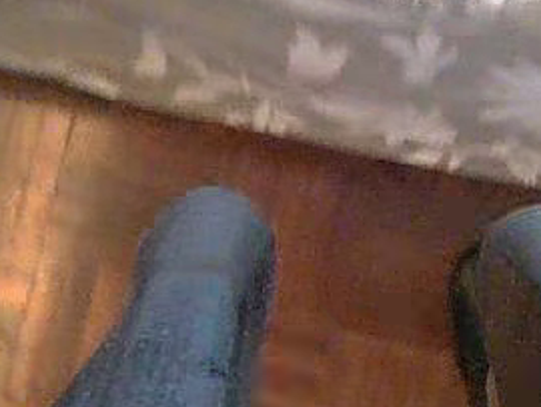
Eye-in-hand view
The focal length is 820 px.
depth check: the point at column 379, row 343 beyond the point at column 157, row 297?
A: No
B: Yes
B
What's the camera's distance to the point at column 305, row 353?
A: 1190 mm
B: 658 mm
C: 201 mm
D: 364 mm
B
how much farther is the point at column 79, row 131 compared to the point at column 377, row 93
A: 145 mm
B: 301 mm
B
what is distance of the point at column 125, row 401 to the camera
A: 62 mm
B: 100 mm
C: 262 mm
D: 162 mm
A
